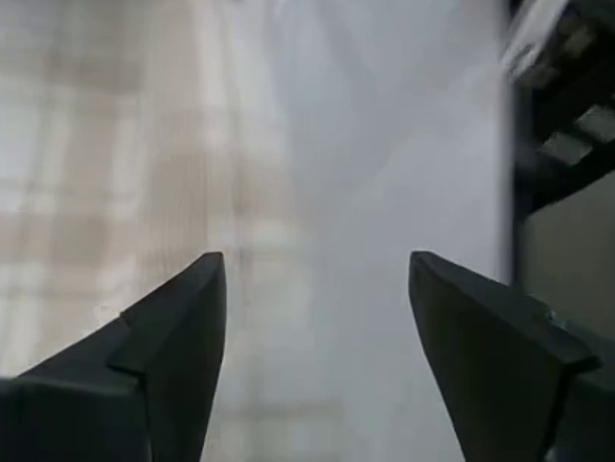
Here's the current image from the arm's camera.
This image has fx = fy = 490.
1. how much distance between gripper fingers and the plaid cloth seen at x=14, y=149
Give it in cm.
About 14.3 cm
